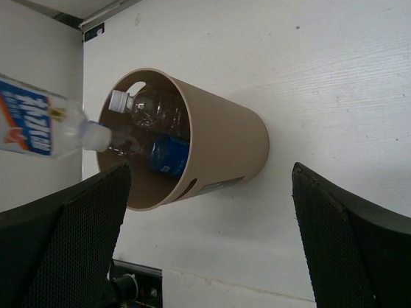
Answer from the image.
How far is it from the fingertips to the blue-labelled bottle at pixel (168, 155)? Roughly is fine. 32 cm
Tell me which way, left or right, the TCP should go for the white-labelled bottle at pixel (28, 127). left
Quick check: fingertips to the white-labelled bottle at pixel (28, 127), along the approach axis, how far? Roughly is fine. 9 cm
